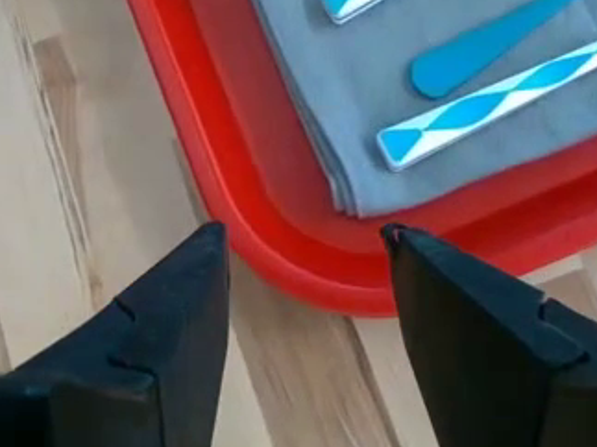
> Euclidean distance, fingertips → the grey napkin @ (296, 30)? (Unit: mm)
Roughly 143 mm.
